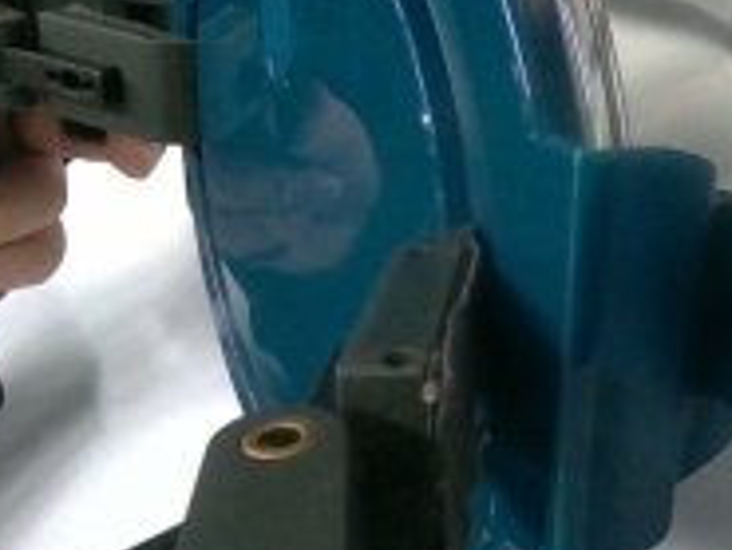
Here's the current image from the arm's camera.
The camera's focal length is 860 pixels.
deeper object, the spot at (191, 464) vs the teal lid seen at (350, 144): spot at (191, 464)
the teal lid seen at (350, 144) to the spot at (247, 445) dist (cm): 7.6
depth of the spot at (615, 235) (cm): 8.2
farther one between the spot at (247, 445) and the spot at (207, 203): spot at (207, 203)
range to the spot at (429, 302) (cm): 8.3
camera-to-spot at (389, 373) distance (cm): 7.2
